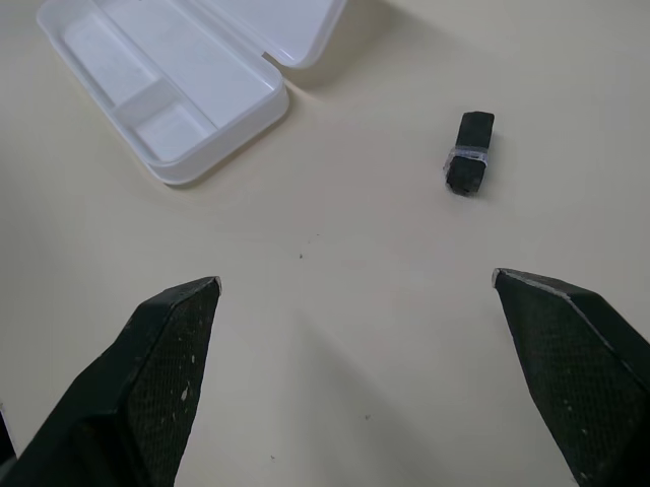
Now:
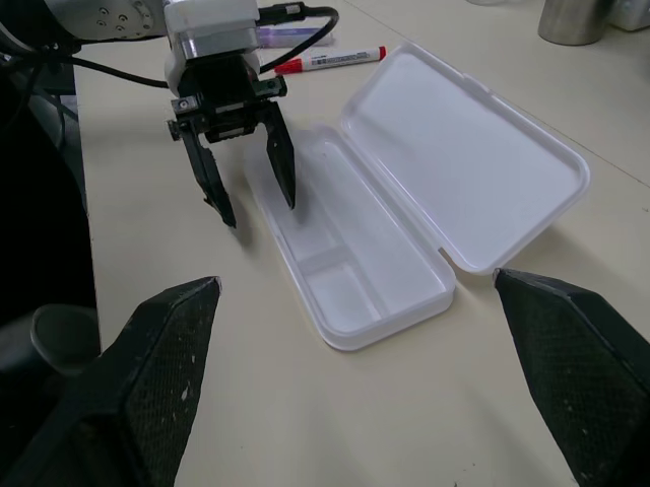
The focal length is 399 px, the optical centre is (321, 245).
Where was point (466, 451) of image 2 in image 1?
[304, 238]
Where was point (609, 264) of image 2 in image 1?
[448, 29]
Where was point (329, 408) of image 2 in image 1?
[171, 238]
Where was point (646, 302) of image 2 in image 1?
[482, 57]
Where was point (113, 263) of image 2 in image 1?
out of view
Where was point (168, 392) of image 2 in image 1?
on the gripper
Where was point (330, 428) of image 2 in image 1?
[173, 256]
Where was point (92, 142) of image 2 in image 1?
out of view
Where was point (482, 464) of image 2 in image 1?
[319, 244]
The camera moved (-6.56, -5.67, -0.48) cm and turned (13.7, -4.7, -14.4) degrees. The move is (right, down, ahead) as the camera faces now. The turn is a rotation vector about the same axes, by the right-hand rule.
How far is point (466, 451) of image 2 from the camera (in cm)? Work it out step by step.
In image 1: (304, 238)
Lens distortion: small
Corrected for the turn = (304, 238) rotated by (-13.7, 4.7, 14.4) degrees = (327, 334)
Parallax in x = 327 - 466 = -139 px
Pixels from centre = 327 - 321 = 6 px
Depth = (focal length * move right - pixels from centre * move ahead) / parallax = (399 * (-6.56) - 6 * (-0.48)) / (-139) = (-2617.44 - (-2.88)) / (-139) = -2614.56 / (-139) = 18.8 cm
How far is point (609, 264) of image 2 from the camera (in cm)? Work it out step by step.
In image 1: (448, 29)
Lens distortion: small
Corrected for the turn = (448, 29) rotated by (-13.7, 4.7, 14.4) degrees = (509, 173)
Parallax in x = 509 - 609 = -100 px
Pixels from centre = 509 - 321 = 188 px
Depth = (focal length * move right - pixels from centre * move ahead) / parallax = (399 * (-6.56) - 188 * (-0.48)) / (-100) = (-2617.44 - (-90.24)) / (-100) = -2527.2 / (-100) = 25.3 cm
